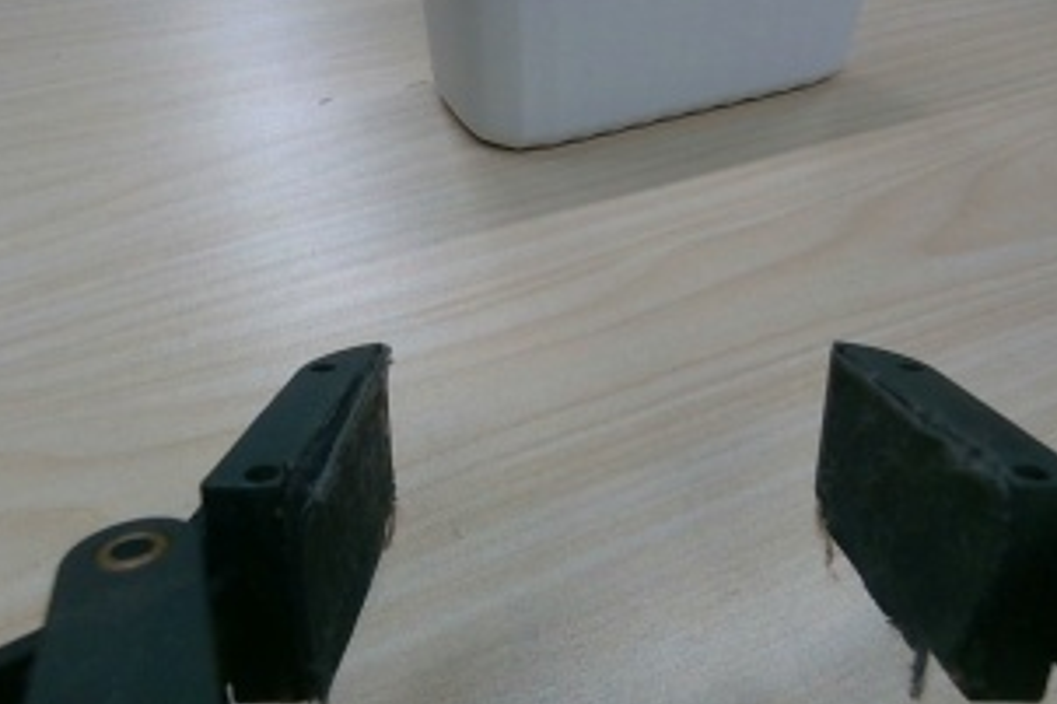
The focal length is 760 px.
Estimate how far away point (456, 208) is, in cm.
21.3
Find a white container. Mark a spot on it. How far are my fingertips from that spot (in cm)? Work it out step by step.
Where the fingertips would meet: pixel (610, 390), depth ≈ 11.4 cm
White container: pixel (614, 22), depth ≈ 21.4 cm
Ahead = object depth − fingertip depth = 21.4 − 11.4 = 10.0 cm
Right of the fingertips ≈ 1.0 cm
Down from the fingertips ≈ -9.7 cm
Distance = √(ahead² + right² + down²) = √(10.0² + 1.0² + (-9.7)²) = 14.0 cm
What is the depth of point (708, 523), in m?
0.14
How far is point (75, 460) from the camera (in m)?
0.15
